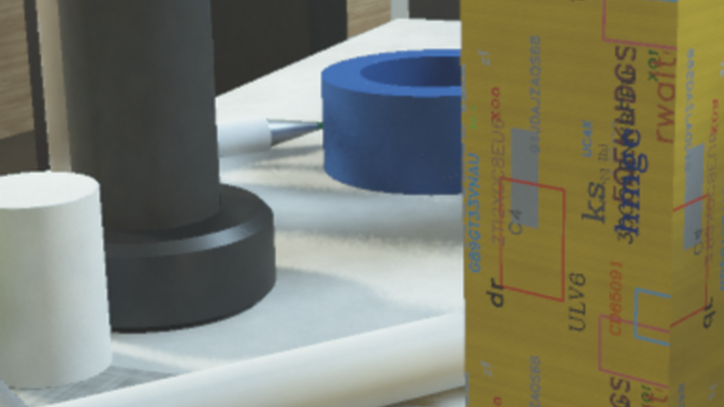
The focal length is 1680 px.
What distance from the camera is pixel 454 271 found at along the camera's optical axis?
0.688m

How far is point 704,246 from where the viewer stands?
0.392m

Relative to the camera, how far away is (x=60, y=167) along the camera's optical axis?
2.579 ft

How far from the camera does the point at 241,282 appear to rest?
63.7cm

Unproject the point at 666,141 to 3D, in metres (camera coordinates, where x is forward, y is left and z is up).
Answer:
(0.375, -0.068, 0.014)

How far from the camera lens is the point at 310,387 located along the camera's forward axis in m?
0.526

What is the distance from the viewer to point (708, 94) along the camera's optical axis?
1.253ft

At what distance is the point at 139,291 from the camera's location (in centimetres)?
62.0

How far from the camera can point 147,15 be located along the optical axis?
2.012ft

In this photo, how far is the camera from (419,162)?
0.793 m

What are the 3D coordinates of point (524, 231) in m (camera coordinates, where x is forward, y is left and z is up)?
(0.408, -0.039, -0.007)
